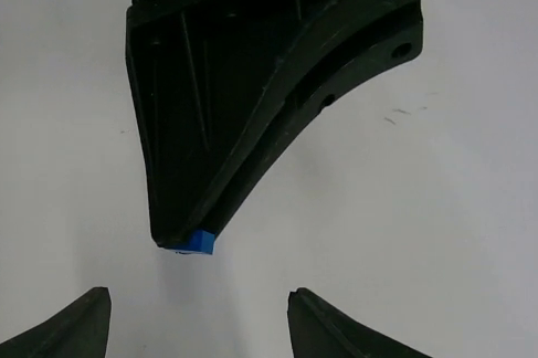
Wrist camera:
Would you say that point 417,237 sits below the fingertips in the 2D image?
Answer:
no
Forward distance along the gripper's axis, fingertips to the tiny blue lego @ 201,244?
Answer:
0.8 inches
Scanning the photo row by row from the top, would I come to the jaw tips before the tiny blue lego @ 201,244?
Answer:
no
